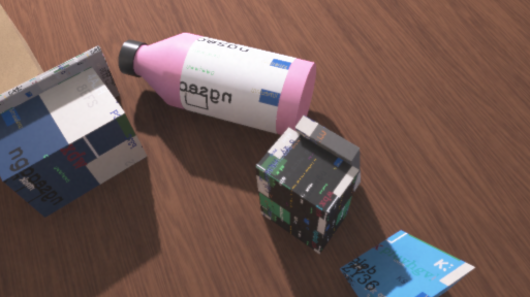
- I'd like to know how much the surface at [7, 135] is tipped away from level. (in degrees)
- 0 deg.
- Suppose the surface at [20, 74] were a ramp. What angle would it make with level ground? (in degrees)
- 34 deg.
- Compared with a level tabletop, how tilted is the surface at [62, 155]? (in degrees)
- 89 deg.
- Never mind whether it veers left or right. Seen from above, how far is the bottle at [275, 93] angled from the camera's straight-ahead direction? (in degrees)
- 67 deg.
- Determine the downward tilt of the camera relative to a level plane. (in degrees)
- 59 deg.
